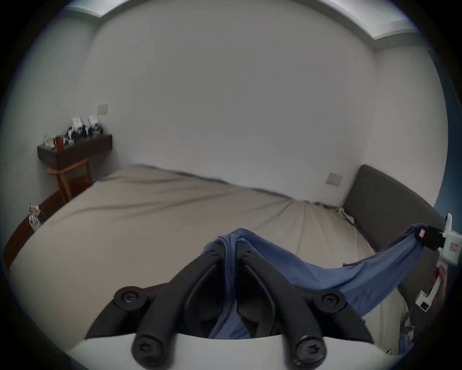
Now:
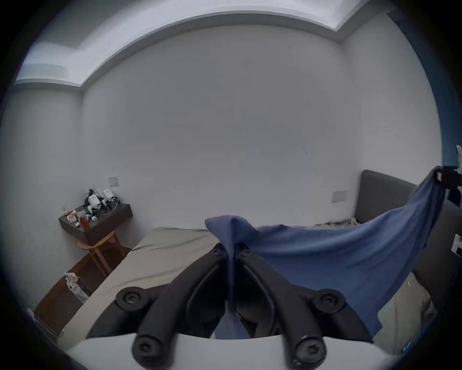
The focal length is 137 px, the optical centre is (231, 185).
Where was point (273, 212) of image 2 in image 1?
[266, 171]
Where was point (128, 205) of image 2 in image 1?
[110, 135]
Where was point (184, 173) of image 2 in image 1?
[181, 105]
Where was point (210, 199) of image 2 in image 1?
[202, 139]
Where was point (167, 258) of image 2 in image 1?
[135, 192]
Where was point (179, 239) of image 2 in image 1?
[155, 177]
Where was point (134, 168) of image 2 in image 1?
[128, 94]
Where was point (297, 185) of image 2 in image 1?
[298, 150]
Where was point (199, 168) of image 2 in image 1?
[199, 102]
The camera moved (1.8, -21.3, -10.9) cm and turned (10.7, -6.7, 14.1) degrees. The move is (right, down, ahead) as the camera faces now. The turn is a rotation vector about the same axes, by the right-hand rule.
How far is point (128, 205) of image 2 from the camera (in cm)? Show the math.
In image 1: (110, 135)
Lens distortion: too large to triangulate
Estimated depth ≈ 112.8 cm
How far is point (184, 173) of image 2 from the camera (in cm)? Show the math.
In image 1: (181, 105)
Lens distortion: too large to triangulate
Estimated depth ≈ 102.2 cm
